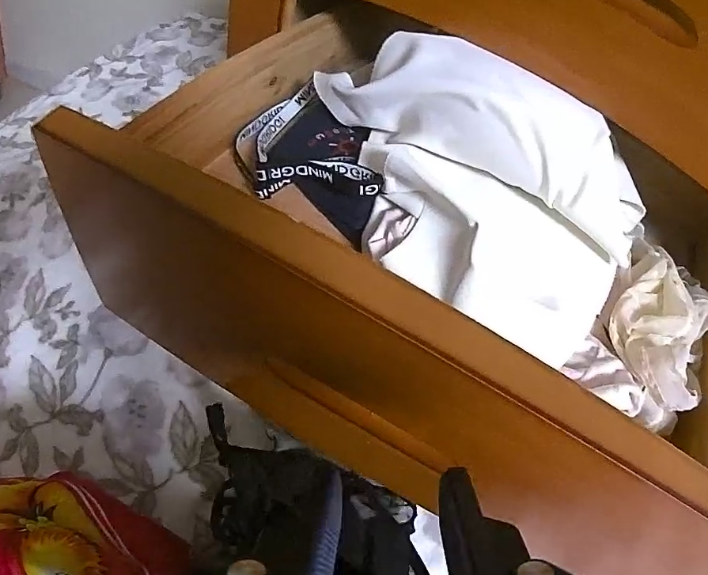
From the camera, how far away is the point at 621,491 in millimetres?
141

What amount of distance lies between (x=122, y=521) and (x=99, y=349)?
0.188 meters

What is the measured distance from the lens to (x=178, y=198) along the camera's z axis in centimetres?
15.9

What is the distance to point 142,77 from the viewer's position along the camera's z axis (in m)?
0.639

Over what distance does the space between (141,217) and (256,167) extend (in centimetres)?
10.7

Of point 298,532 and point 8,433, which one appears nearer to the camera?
point 298,532

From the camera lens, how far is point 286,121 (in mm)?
337

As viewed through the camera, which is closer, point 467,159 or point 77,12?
point 467,159

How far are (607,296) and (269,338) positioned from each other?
0.633ft

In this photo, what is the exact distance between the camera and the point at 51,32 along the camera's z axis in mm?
1034

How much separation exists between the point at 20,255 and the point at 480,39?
19.02 inches

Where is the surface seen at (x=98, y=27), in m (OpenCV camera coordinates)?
(-0.622, -0.653, 0.944)

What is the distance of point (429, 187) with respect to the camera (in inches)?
9.39

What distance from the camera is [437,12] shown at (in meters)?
0.257

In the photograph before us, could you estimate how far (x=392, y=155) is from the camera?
238mm

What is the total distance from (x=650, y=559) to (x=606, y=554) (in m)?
0.024

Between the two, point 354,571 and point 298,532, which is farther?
point 354,571

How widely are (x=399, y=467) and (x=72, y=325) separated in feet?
1.143

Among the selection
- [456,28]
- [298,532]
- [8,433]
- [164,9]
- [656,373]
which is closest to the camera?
[298,532]

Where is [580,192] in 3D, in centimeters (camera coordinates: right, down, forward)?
(12.2, -5.5, 24.2)

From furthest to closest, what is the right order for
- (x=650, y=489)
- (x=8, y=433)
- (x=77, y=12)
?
(x=77, y=12) → (x=8, y=433) → (x=650, y=489)

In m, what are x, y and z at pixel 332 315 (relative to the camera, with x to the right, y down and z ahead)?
(-0.007, 0.009, 0.157)

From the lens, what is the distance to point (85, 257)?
24.7 cm
